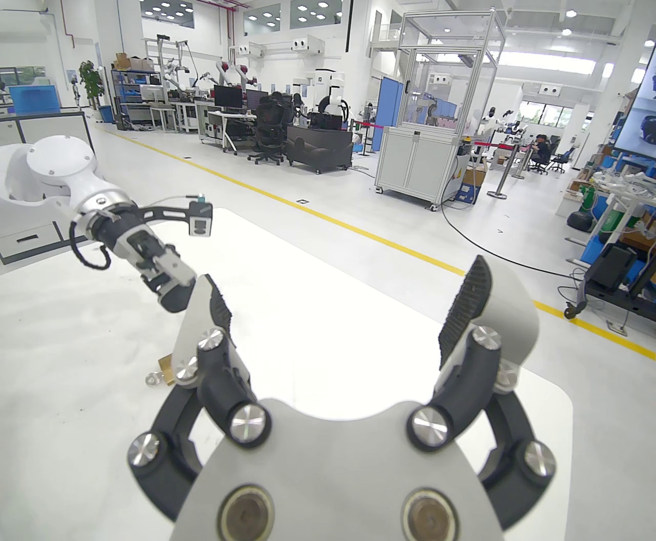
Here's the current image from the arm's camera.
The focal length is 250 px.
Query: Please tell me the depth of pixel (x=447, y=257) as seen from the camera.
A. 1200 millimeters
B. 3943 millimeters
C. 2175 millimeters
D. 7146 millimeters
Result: C
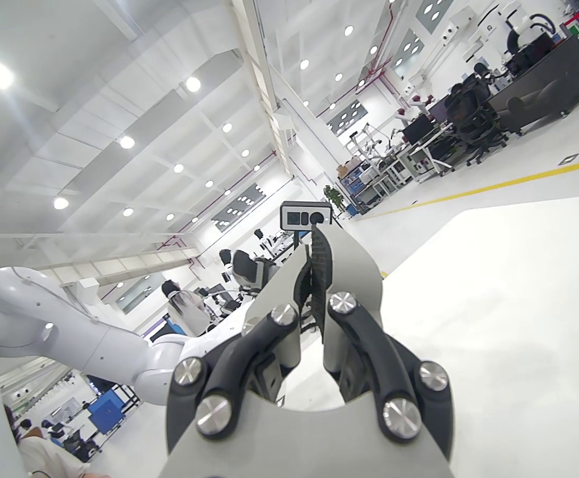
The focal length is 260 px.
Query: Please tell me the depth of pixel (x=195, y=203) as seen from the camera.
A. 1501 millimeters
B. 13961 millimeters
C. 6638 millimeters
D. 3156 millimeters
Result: C
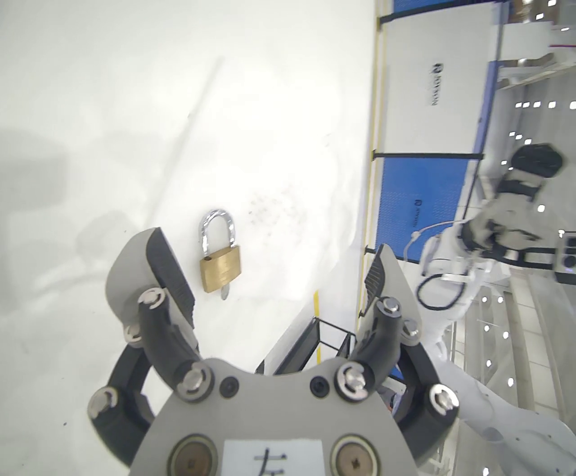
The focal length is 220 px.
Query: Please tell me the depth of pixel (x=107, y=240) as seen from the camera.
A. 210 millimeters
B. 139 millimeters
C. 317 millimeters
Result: B
